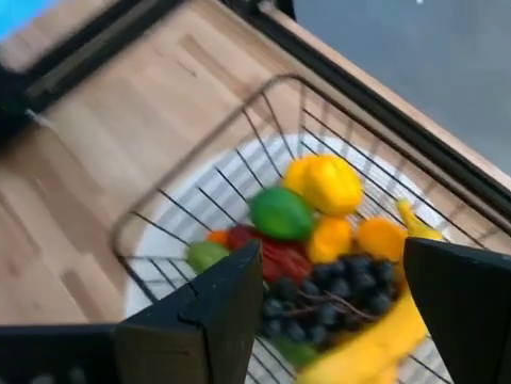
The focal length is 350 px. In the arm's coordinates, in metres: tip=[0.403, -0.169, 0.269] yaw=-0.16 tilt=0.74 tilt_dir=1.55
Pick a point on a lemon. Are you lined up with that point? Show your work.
Lemon: pixel (323, 182)
Spot straight below the gripper: (343, 300)
Gap right in the image ≈ -0.015 m
Gap up in the image ≈ 0.108 m
Image right, in the arm's axes = (cos(yaw), sin(yaw)) = (cos(-0.16), sin(-0.16)) = (0.987, -0.159)
Image up, in the arm's axes = (-sin(yaw), cos(yaw)) = (0.159, 0.987)
Move = gap right × image right + gap up × image up = -0.015 × (0.987, -0.159) + 0.108 × (0.159, 0.987) = (0.002, 0.109) m
Target = tip + move = (0.403, -0.169) + (0.002, 0.109) = (0.405, -0.060) m
Length of the move = √(0.002² + 0.109²) = 0.109 m
Lined up (within 0.02 m)? 0.109 ≥ 0.02, so no
